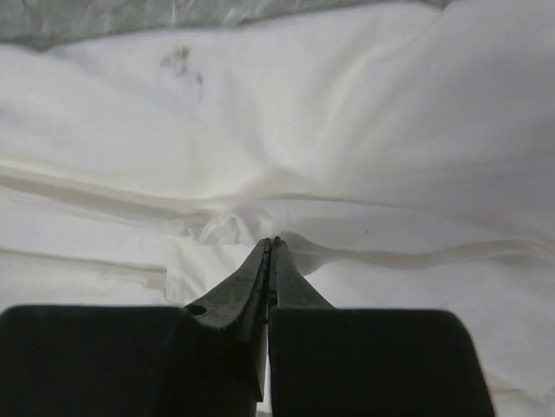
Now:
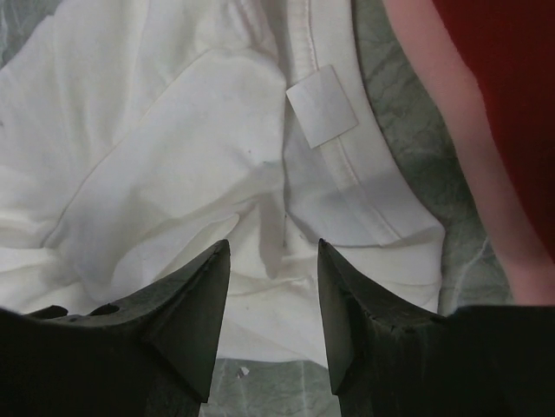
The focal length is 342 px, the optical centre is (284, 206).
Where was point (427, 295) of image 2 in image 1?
out of view
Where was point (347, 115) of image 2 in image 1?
out of view
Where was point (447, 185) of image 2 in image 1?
out of view
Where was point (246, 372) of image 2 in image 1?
out of view
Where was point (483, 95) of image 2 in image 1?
out of view
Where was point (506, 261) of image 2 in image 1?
out of view
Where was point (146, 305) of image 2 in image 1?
on the gripper
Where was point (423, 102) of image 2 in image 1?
out of view
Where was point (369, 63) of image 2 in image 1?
out of view
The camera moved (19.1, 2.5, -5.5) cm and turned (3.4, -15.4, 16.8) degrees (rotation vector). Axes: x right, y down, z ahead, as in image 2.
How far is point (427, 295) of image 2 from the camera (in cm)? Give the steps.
Same point in image 1: out of view, so can't triangulate
Depth ~ 17.2 cm
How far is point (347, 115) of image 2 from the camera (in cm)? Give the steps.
Same point in image 1: out of view, so can't triangulate
Depth ~ 16.2 cm
